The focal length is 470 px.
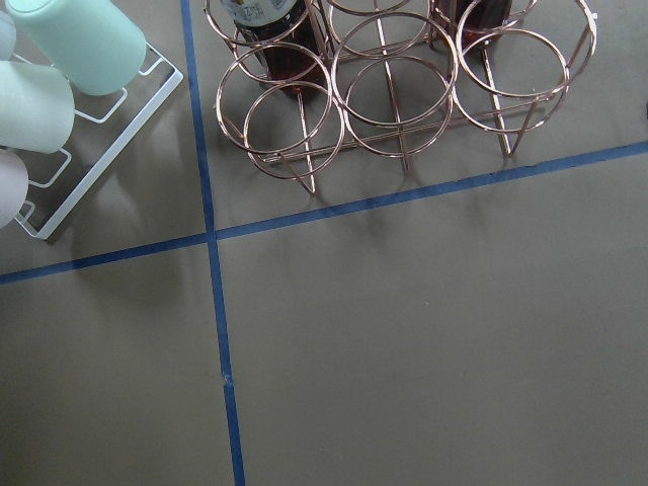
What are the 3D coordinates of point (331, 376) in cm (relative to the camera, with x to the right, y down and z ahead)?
(0.6, 11.3, 41.0)

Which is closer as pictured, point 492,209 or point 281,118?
point 492,209

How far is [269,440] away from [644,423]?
29.9cm

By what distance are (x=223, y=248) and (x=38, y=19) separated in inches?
8.93

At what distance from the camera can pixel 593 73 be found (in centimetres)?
40.8

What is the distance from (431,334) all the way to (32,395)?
0.39m

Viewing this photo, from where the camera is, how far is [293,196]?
0.44 metres

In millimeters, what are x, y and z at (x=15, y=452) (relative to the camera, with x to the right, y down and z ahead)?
(-302, 202, 457)

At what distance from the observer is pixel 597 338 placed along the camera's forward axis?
374 mm

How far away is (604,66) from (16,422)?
642 millimetres

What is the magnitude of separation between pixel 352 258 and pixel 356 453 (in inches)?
6.49

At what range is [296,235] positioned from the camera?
17.20 inches

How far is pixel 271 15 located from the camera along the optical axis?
13.77 inches

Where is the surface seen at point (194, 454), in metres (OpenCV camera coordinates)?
(-0.116, 0.187, 0.422)

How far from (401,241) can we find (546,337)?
5.54 inches

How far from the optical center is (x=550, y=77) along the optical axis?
1.362 ft

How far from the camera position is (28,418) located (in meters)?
0.46

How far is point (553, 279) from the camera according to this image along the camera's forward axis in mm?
387

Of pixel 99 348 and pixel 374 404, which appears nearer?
pixel 374 404

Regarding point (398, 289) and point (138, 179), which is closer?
point (398, 289)

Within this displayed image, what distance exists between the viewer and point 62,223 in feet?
1.60
